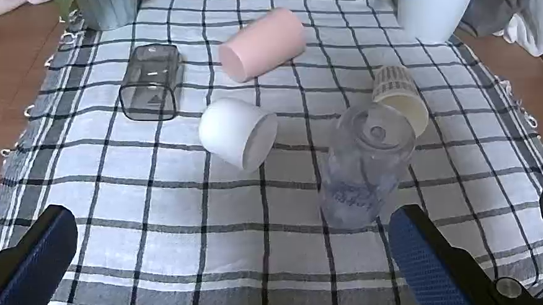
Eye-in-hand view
To get to the paper cup at (397, 91) in this view, which way must the sunflower pot at (107, 2) slide, left or right? right
Which direction, right or left, would a robot push the pink cup at (266, 44) to get it to the sunflower pot at (107, 2)? left
From the camera's point of view, does the white cup at (238, 130) need to move closer or farther to get to the sunflower pot at (107, 2)? farther
If the gripper fingers can only open to 0.15 metres, is the pink cup at (266, 44) too wide to fit between them? Reply YES or NO. NO.
